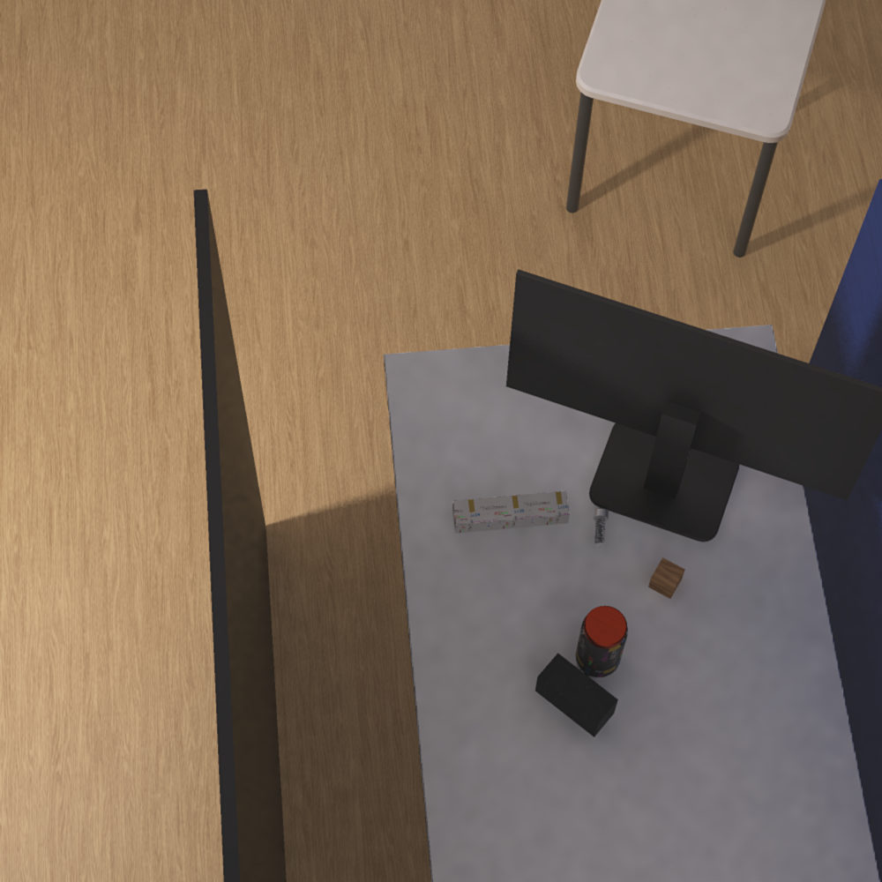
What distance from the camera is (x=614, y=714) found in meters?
3.008

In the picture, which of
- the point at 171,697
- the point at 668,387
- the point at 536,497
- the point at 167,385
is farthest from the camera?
the point at 167,385

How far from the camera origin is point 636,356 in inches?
112.60

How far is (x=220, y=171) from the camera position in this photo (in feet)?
14.094

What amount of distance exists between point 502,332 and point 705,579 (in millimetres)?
1147

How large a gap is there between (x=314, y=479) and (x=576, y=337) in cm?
120.7

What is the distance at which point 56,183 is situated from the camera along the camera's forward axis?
427.6 cm

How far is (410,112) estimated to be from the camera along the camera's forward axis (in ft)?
14.346

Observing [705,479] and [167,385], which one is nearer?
[705,479]

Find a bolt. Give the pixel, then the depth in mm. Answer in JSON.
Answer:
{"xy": [600, 526], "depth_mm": 3128}

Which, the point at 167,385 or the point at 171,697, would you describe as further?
the point at 167,385

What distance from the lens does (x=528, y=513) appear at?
3.119m

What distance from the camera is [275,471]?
3.971m

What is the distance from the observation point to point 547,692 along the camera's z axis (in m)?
2.988

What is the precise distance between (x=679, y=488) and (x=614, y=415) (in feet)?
0.684

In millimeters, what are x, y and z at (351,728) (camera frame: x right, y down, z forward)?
(-173, 558, 3730)

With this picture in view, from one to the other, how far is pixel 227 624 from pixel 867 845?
3.537ft

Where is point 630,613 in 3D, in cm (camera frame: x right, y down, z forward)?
(30.3, 27.6, 308.3)
